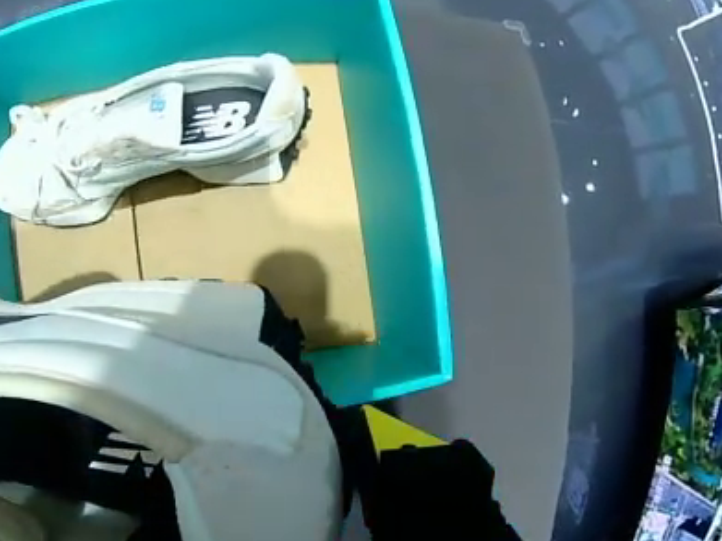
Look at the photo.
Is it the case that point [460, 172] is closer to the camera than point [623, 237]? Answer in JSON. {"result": true}
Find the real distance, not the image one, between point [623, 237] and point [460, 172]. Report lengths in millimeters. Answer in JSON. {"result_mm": 310}
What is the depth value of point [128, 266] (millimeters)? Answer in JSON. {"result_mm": 311}
